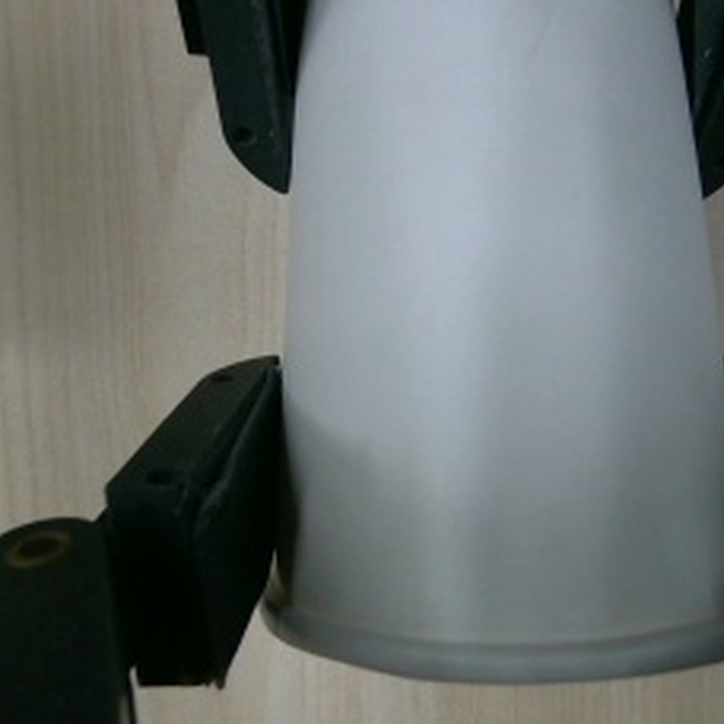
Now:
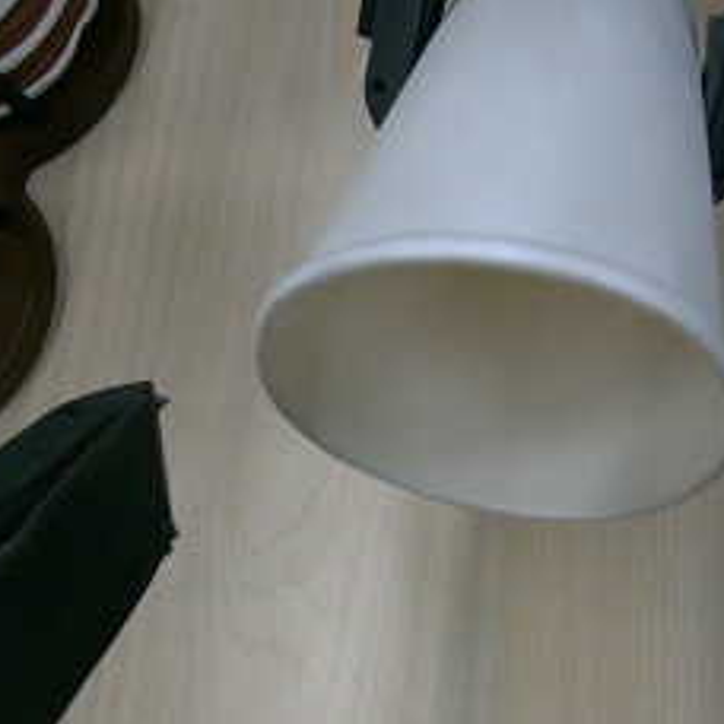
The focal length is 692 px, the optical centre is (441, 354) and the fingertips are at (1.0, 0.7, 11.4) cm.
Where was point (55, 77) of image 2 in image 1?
out of view
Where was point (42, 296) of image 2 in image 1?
out of view
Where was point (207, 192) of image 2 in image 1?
[35, 33]
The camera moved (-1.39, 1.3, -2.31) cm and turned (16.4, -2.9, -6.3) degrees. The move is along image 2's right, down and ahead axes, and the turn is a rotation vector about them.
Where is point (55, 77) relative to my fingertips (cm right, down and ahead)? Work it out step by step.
Same point in image 1: out of view, so can't triangulate
Estimated depth ≈ 22.6 cm
Right of the camera ≈ -12.8 cm
Down from the camera ≈ -9.1 cm
Offset = (right, down, depth) - fingertips = (-12.8, -9.1, 22.6) - (1.0, 0.7, 11.4) = (-13.8, -9.8, 11.2) cm
Between the fingers? no
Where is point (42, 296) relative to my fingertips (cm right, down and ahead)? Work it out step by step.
Same point in image 1: out of view, so can't triangulate
Estimated depth ≈ 21.9 cm
Right of the camera = (x - centre x) × depth / focal length = (42 - 441) × 21.9 / 692 = -12.6 cm
Down from the camera = (y - centre y) × depth / focal length = (296 - 354) × 21.9 / 692 = -1.8 cm
Offset = (right, down, depth) - fingertips = (-12.6, -1.8, 21.9) - (1.0, 0.7, 11.4) = (-13.6, -2.5, 10.5) cm
Between the fingers? no
